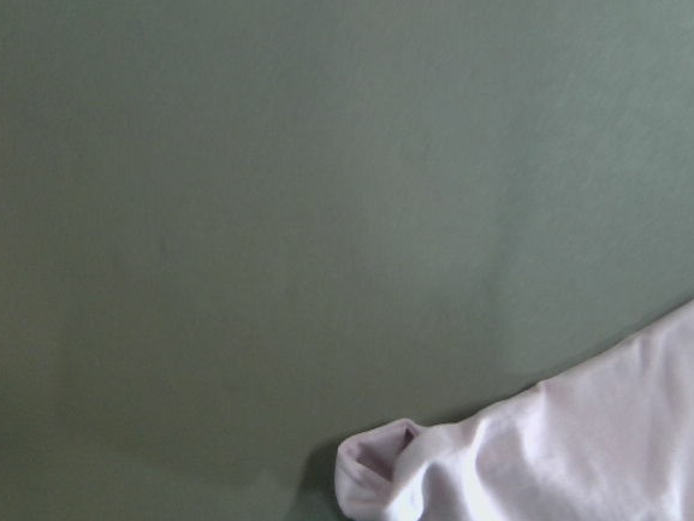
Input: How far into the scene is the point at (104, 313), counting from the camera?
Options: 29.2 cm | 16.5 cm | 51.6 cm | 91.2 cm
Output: 16.5 cm
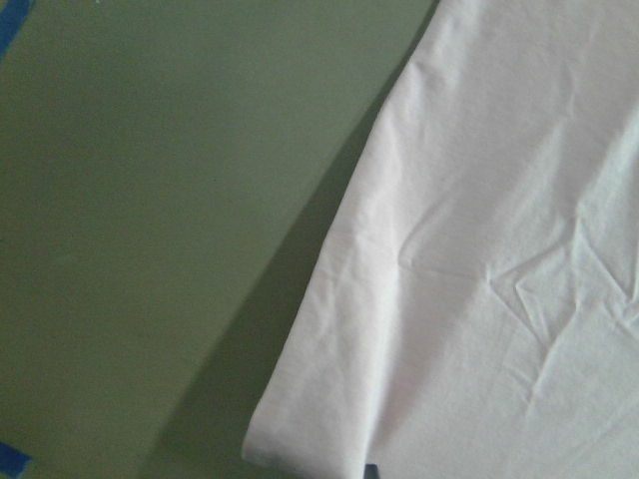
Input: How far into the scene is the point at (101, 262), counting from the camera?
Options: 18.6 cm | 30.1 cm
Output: 18.6 cm
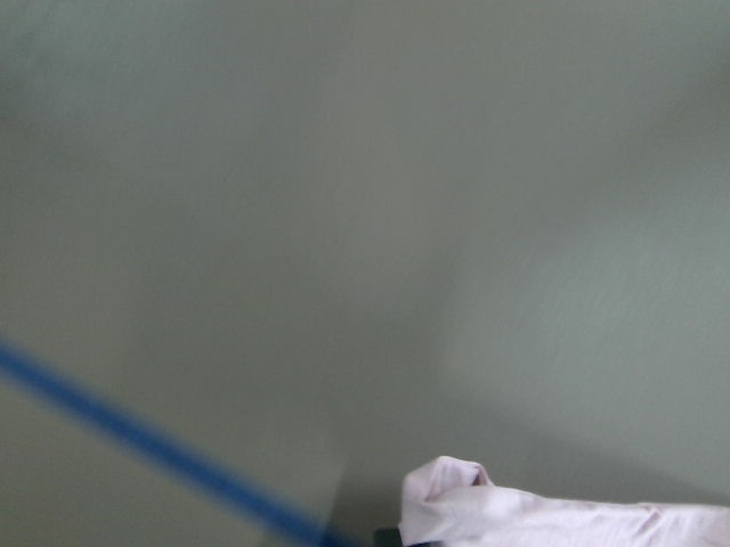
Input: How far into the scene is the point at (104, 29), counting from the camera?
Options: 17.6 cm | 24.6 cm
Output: 24.6 cm
